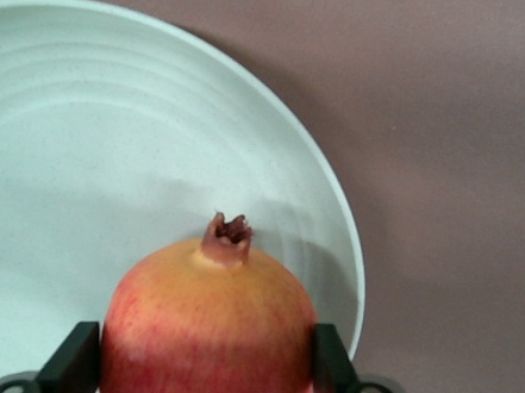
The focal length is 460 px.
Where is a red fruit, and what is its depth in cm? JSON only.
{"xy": [208, 328], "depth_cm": 12.7}
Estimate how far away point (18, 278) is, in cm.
21.2
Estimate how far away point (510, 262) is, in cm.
18.8
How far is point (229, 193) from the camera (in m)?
0.19
